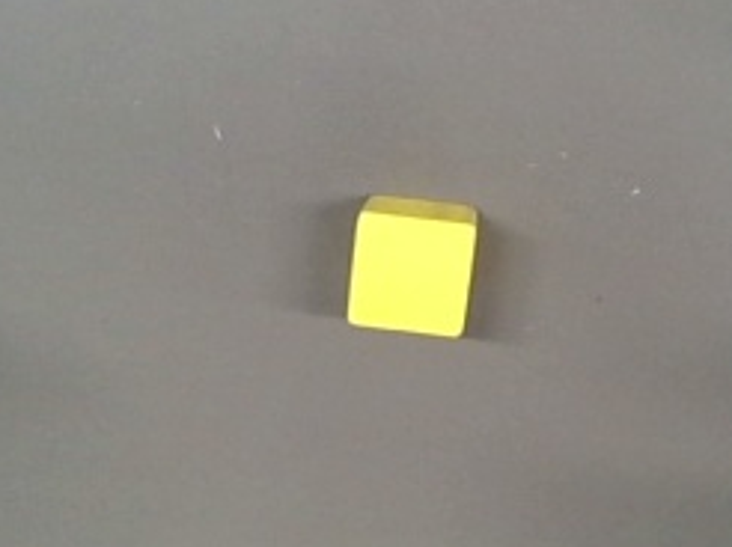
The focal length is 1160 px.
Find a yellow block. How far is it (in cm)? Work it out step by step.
Position in the image: (412, 274)
Endpoints: (355, 259), (471, 272)
Apparent size = sqrt((471 - 355)^2 + (272 - 259)^2) = 117 px
Actual size ≈ 4.9 cm
Distance from the camera = focal length * actual size / apparent size = 1160 * 4.9 / 117 = 48.6 cm
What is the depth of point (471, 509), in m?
0.553
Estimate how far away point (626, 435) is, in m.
0.541
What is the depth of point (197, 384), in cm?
55.1
